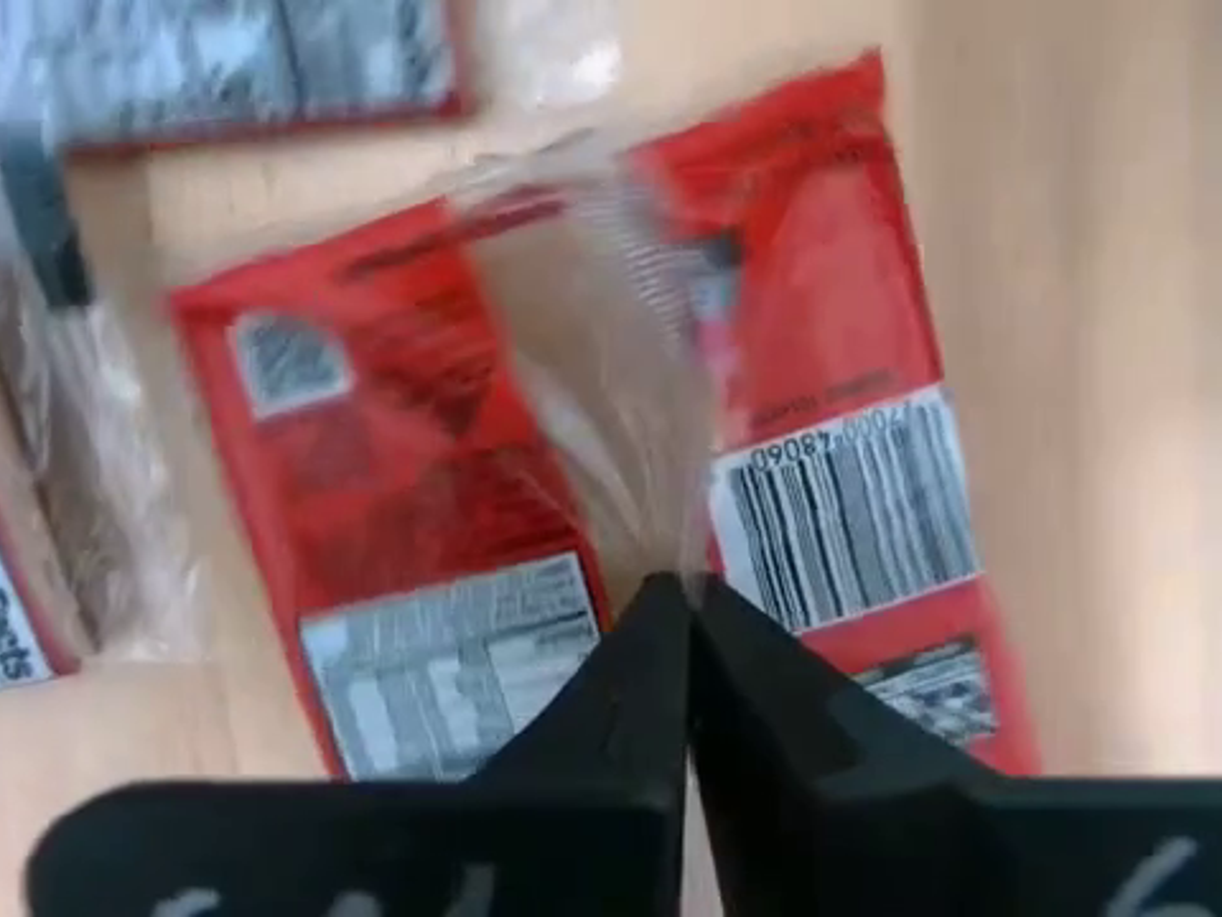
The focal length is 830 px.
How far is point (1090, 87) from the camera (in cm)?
12.8
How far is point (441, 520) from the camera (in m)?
0.12
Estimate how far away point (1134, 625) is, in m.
0.14
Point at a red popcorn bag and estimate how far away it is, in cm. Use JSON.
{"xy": [836, 482], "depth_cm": 12.2}
